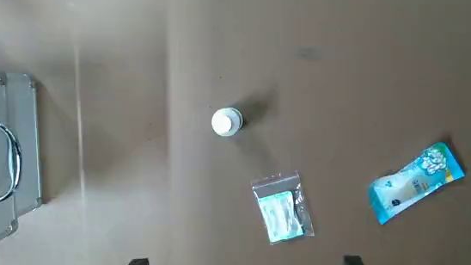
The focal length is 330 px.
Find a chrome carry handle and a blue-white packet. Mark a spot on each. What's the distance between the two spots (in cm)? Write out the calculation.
Chrome carry handle: pixel (15, 152), depth ≈ 55.4 cm
Blue-white packet: pixel (393, 193), depth ≈ 60.3 cm
Offset in the image plane ≈ 65.7 cm
Depth offset = 60.3 - 55.4 = 4.9 cm
Distance = √(offset in the image plane² + depth offset²) = √(65.7² + 4.9²) = 65.9 cm
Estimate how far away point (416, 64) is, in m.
0.583
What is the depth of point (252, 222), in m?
0.629
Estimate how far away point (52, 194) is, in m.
0.633
